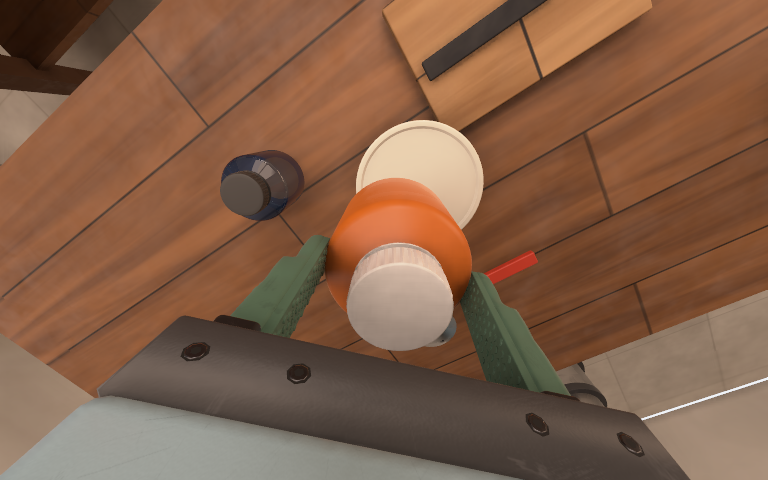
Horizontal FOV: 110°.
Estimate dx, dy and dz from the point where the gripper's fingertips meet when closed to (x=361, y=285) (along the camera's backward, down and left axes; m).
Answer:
(0.040, 0.002, 0.017)

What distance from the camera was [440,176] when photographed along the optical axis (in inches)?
10.32

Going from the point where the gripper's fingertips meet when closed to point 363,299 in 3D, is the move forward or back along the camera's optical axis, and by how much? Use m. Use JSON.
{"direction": "back", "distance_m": 0.038}

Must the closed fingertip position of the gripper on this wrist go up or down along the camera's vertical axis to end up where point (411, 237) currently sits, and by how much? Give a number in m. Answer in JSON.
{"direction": "up", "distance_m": 0.018}

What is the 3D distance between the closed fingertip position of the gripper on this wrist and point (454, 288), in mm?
32

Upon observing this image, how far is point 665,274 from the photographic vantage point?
38.6 centimetres

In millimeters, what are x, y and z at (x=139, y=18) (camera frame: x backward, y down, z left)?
(-938, -764, 844)

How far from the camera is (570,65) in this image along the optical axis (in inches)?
11.48

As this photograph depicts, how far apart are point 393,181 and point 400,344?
0.100 m

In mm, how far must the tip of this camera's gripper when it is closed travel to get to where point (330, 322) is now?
314

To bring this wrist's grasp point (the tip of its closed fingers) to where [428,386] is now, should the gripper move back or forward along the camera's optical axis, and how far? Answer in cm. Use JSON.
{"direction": "back", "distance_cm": 9.3}

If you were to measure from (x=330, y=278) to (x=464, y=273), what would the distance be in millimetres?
70

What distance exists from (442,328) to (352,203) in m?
0.089

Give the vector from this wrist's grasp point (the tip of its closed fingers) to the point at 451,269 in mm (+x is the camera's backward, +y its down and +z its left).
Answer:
(15, -2, -27)

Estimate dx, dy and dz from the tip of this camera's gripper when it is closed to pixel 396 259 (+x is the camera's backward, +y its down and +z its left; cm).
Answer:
(4.0, -0.9, 0.2)

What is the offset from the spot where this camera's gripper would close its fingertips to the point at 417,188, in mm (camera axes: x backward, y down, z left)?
(-13, -48, -13)

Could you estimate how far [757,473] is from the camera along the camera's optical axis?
130.3 centimetres

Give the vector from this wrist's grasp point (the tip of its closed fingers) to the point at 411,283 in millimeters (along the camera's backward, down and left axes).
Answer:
(41, 1, -4)

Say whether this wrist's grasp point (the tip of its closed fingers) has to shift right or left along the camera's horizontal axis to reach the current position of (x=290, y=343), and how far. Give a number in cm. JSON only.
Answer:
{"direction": "left", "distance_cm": 2.8}

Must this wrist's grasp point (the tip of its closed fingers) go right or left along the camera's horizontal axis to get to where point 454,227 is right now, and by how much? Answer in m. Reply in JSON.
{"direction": "right", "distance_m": 0.027}
